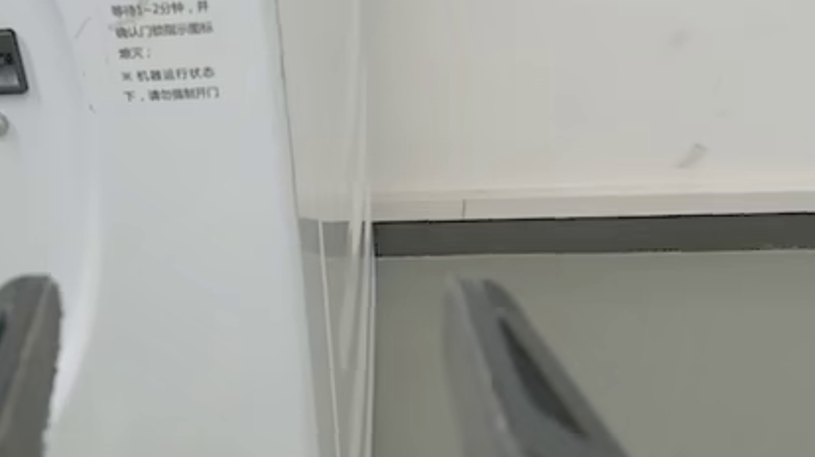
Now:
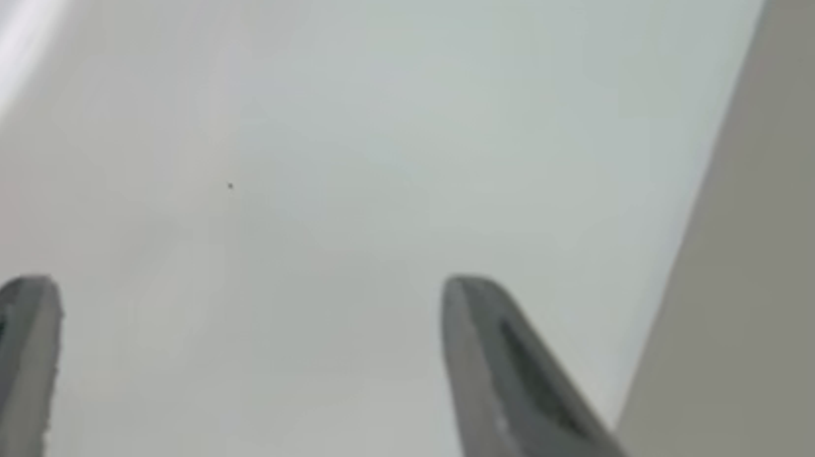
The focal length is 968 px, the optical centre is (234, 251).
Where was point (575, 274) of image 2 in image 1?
out of view
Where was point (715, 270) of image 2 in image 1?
out of view
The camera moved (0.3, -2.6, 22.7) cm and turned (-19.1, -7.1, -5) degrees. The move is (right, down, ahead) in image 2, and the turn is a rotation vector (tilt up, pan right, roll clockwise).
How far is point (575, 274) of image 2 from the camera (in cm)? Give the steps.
In image 1: out of view, so can't triangulate
Depth by eye ~ 18.1 cm
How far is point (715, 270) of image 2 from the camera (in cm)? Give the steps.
In image 1: out of view, so can't triangulate
Depth by eye ~ 51.6 cm
